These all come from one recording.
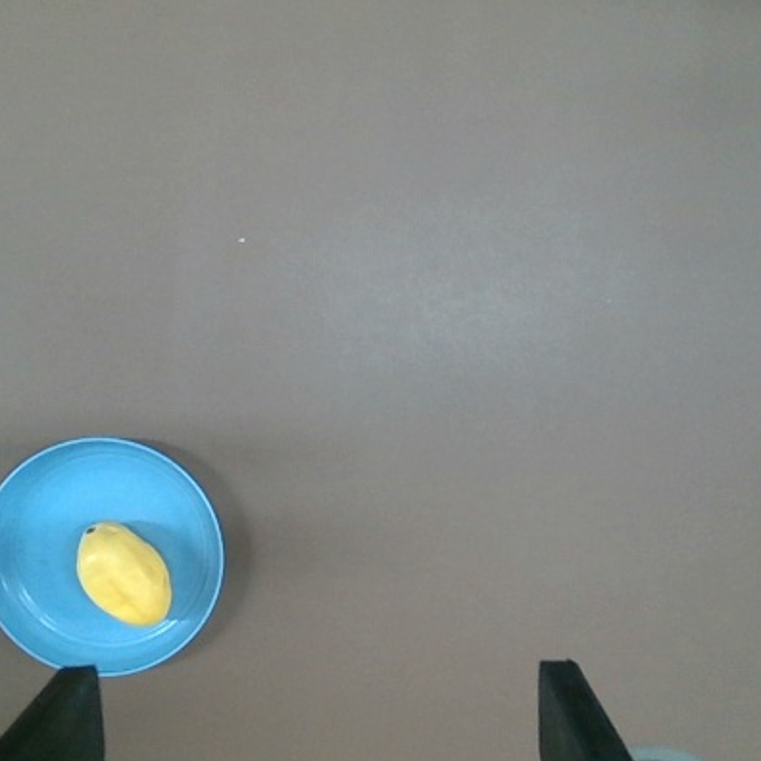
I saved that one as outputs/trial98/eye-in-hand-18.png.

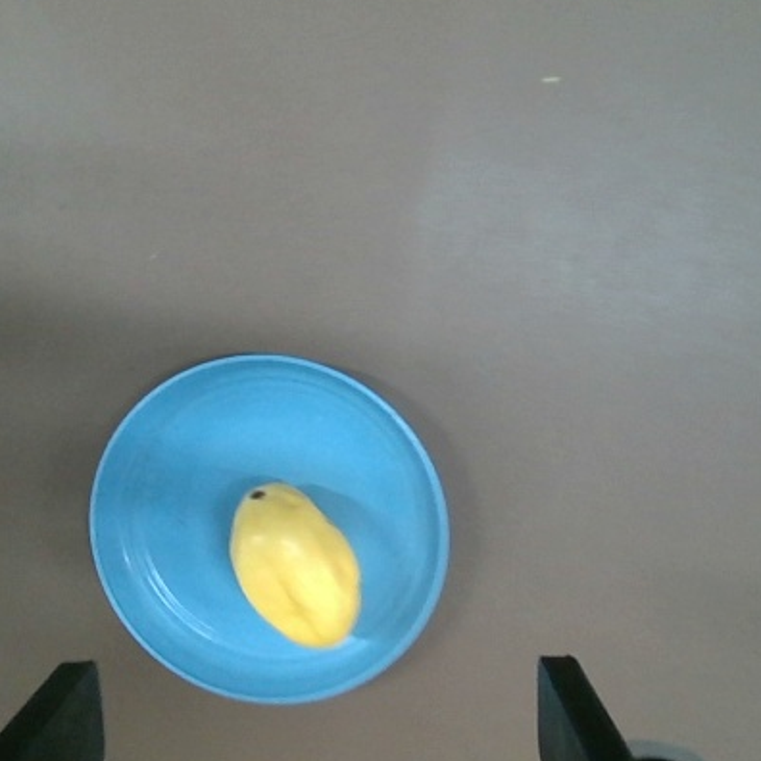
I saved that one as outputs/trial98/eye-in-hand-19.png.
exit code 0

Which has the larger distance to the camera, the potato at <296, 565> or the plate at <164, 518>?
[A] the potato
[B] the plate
[B] the plate
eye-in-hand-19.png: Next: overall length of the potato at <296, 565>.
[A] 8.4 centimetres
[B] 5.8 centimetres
[A] 8.4 centimetres
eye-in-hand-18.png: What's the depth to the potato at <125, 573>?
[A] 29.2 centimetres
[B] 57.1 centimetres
[B] 57.1 centimetres
